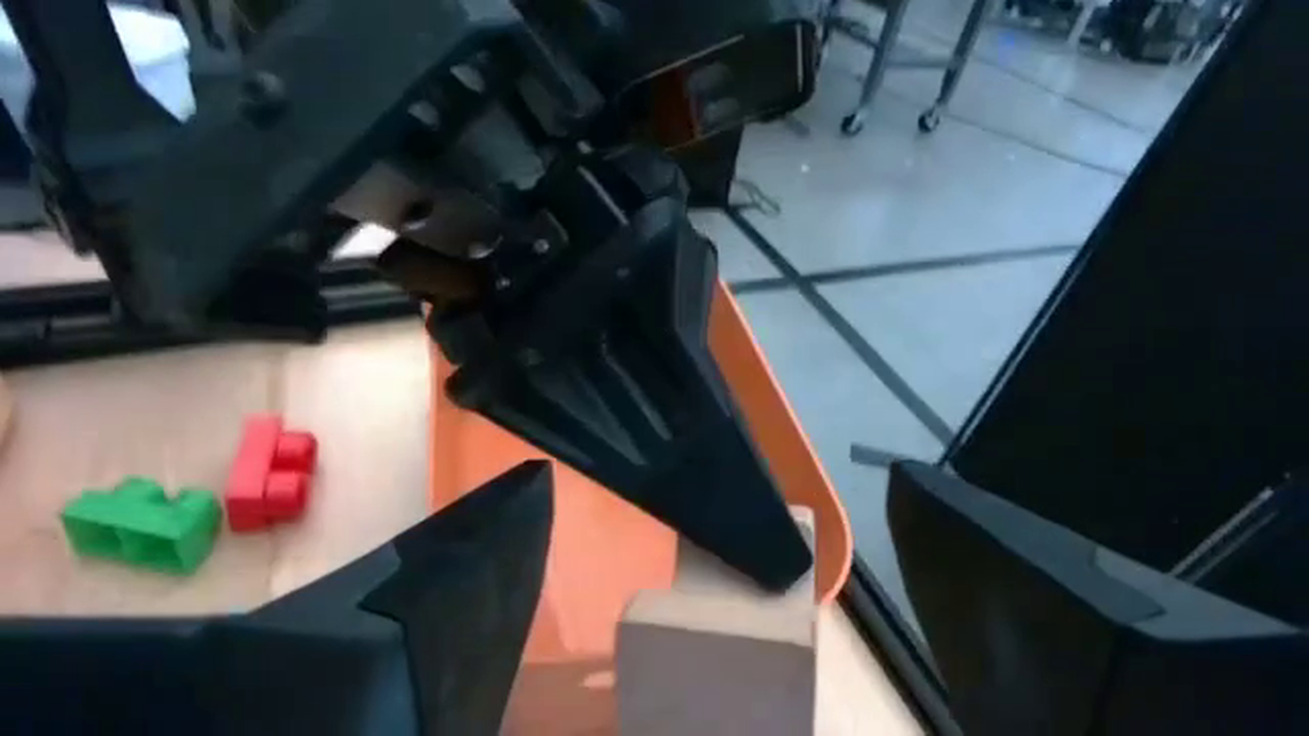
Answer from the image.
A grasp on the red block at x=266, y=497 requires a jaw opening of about 41 mm.
